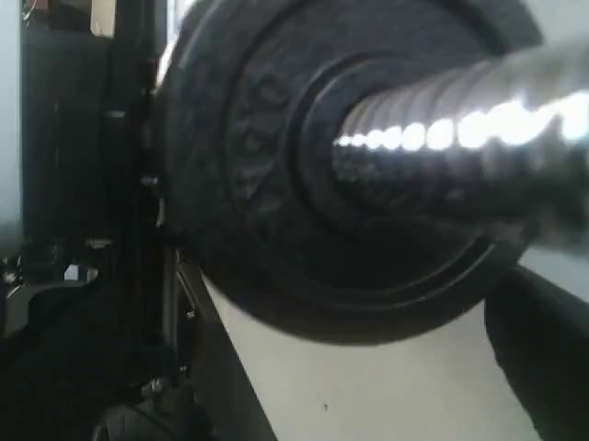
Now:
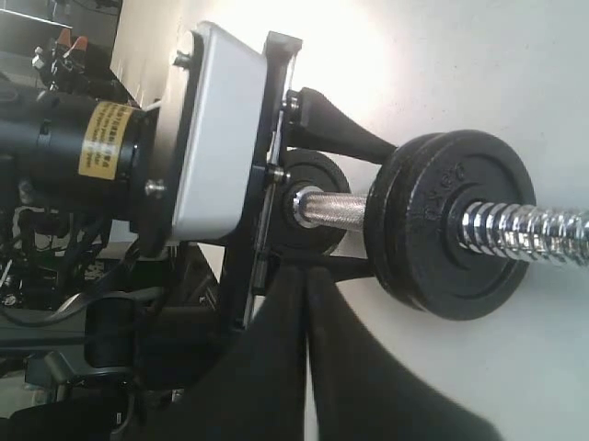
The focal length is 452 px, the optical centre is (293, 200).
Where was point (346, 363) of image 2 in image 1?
on the gripper
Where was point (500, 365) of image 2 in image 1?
hidden
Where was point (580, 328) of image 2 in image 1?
out of view
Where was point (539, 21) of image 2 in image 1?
out of view
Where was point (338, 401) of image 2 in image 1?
on the gripper
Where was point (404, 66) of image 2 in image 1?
out of view
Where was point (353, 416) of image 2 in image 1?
on the gripper
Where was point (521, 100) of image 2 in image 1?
out of view
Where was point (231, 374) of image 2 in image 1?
on the gripper
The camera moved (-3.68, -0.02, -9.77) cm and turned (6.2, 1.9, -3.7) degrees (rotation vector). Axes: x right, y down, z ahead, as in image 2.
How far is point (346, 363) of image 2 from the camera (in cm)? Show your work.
In image 1: it moves with the camera, so can't triangulate
Depth ≈ 8.0 cm
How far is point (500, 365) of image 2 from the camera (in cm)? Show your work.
In image 1: hidden, so can't triangulate
Depth ≈ 25.4 cm
